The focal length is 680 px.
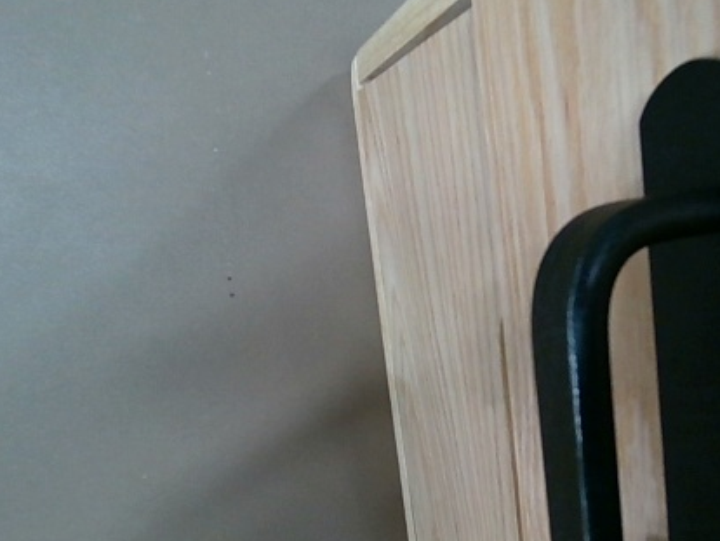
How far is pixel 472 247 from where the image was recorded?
0.211m

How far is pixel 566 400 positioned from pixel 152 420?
262 mm

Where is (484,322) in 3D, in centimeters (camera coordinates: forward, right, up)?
(21.1, 4.0, -1.7)

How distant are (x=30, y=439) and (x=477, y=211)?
22.7 cm

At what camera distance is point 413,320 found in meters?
0.288

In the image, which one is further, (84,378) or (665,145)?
(84,378)

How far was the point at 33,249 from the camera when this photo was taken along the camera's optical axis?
30.5 centimetres

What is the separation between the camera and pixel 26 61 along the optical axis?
30.0 centimetres

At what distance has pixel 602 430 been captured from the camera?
0.310 feet

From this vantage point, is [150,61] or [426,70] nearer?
[426,70]

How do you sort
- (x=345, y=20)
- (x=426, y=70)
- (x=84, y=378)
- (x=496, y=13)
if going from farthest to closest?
1. (x=345, y=20)
2. (x=84, y=378)
3. (x=426, y=70)
4. (x=496, y=13)

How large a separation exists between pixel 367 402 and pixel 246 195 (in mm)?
119

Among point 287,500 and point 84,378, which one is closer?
point 84,378

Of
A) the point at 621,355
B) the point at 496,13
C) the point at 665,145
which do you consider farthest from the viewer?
the point at 496,13

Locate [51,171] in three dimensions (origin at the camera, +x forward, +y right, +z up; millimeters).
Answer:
(305, -128, 41)

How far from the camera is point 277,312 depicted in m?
0.332

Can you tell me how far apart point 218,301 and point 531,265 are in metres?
0.188

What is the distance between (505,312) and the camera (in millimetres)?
195

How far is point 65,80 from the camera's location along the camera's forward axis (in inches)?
11.98

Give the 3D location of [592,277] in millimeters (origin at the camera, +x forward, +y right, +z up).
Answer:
(94, 33, -1)

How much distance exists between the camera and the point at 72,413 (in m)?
0.312

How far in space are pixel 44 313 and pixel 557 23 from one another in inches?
9.82

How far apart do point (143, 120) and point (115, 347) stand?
0.100m
